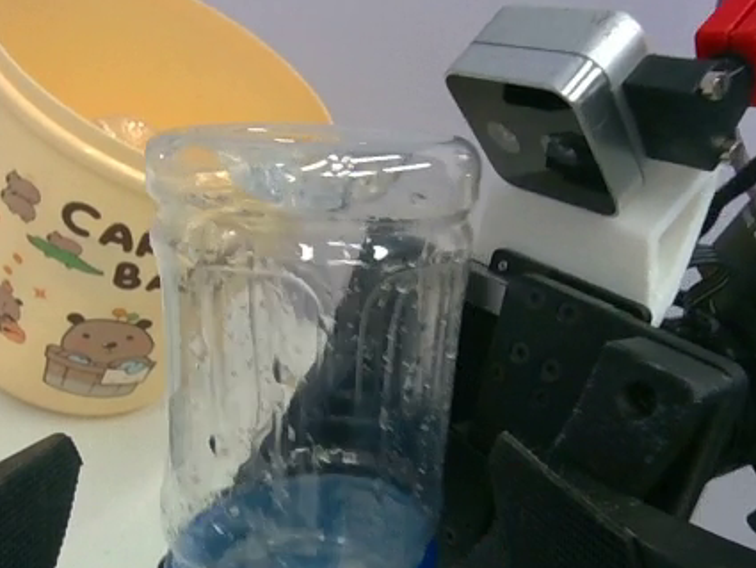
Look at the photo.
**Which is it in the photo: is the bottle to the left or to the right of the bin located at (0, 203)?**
right

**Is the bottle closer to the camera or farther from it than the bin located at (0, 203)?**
closer

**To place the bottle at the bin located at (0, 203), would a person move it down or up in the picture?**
up

